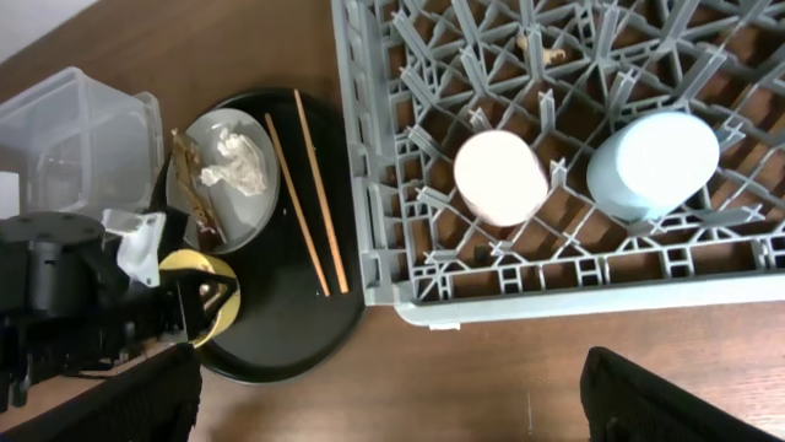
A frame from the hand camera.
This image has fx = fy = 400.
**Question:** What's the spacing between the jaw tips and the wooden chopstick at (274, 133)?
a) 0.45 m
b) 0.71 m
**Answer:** a

